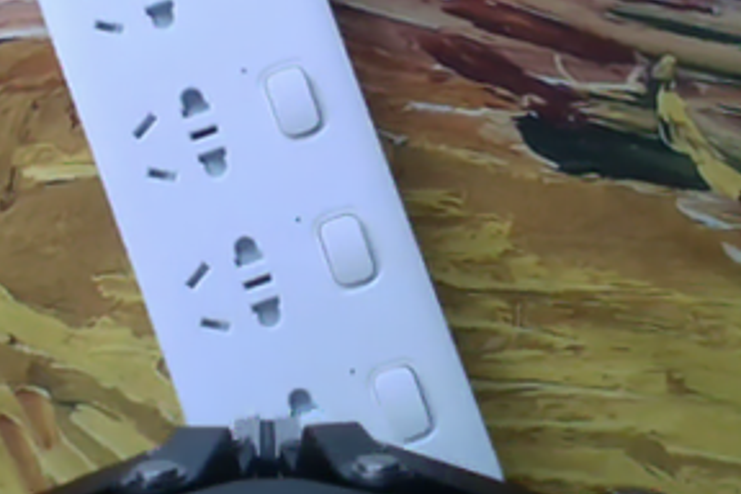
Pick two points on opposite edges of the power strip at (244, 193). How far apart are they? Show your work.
Actual span: about 7.0 cm
Edges: (125, 237), (379, 144)
Span in pixels = sqrt((379 - 125)^2 + (237 - 144)^2) = 270 px
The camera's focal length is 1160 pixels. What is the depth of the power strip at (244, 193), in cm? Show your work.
Depth = focal length * actual span / span in pixels = 1160 * 7.0 / 270 = 30.1 cm
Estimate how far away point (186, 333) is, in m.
0.30
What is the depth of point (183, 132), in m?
0.30
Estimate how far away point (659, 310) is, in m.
0.33
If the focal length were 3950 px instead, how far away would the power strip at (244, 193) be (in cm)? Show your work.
Depth = focal length * actual span / span in pixels = 3950 * 7.0 / 270 = 102.4 cm
